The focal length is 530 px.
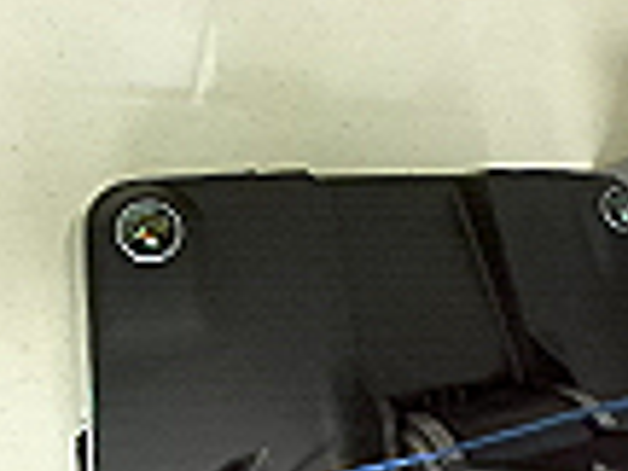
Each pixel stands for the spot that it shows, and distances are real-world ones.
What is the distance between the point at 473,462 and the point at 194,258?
0.28 metres

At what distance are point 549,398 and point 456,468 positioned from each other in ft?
0.41

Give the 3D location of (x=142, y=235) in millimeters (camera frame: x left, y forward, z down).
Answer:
(144, 451, 0)

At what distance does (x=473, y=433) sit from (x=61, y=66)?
0.71 meters

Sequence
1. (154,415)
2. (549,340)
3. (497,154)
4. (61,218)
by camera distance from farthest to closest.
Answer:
(497,154) → (61,218) → (549,340) → (154,415)

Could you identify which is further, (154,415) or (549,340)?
(549,340)

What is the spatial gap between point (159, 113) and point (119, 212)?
37.2 centimetres

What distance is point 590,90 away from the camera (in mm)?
1071

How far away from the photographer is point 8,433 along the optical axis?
63.8 centimetres

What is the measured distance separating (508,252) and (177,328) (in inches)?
13.65

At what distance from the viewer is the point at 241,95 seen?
83.1 centimetres

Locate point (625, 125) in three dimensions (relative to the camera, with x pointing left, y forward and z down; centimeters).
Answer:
(-65.1, 108.2, -23.1)

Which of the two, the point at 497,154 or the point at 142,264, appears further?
the point at 497,154

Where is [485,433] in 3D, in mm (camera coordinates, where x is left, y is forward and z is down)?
(-129, 387, 149)

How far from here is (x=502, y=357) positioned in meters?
0.54

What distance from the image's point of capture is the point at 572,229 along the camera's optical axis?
59.5 centimetres

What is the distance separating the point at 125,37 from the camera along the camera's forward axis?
2.597ft

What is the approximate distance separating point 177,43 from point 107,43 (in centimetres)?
9.8

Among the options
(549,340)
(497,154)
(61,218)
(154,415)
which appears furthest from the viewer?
(497,154)

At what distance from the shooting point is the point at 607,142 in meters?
1.05

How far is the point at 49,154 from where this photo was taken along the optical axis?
725mm

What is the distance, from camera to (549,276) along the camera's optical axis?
1.849ft

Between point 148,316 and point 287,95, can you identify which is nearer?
point 148,316
